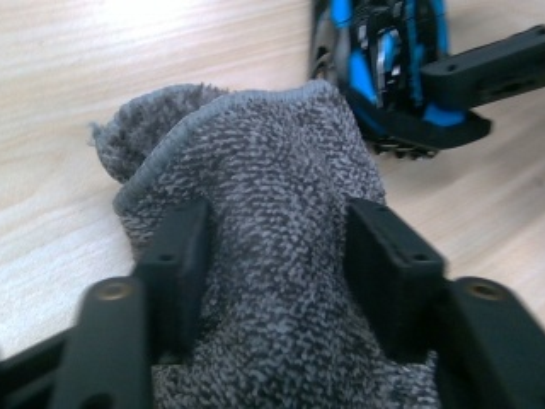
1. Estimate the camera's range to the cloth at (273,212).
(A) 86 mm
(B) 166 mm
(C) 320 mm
A
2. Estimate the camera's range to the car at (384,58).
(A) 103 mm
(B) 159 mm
B
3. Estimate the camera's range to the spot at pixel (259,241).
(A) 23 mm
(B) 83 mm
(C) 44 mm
B
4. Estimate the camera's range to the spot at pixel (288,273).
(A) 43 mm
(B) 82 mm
B
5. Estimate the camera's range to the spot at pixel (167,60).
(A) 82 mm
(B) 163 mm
B
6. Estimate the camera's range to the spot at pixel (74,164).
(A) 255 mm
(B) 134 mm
B
